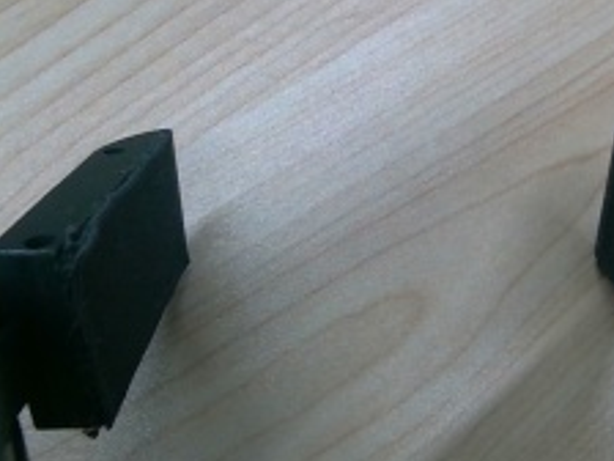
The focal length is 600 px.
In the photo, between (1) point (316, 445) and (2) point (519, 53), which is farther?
(2) point (519, 53)

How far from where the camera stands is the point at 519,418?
10.2 centimetres

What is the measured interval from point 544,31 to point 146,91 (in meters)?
0.087

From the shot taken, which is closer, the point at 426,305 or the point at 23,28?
the point at 426,305

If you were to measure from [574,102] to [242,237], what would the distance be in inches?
2.89

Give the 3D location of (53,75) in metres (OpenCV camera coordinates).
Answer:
(-0.053, -0.033, 0.128)

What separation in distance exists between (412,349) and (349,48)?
6.5 cm

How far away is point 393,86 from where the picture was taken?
0.403 ft

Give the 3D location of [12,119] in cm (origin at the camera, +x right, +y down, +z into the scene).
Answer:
(-5.9, -2.3, 12.4)

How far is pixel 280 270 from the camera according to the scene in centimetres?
11.2

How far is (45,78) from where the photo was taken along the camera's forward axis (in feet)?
0.418

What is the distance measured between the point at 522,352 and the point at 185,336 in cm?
6.0

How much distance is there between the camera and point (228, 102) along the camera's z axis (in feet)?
0.407

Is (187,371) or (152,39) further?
(152,39)

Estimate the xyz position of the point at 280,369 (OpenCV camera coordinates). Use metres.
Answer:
(-0.004, 0.024, 0.106)

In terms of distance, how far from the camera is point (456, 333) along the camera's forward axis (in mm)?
107

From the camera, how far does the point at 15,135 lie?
12.3cm

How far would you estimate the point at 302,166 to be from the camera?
0.119 metres

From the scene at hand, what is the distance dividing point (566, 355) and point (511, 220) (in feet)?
0.087

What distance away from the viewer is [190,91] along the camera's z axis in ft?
0.410

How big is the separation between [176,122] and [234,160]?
0.050 ft
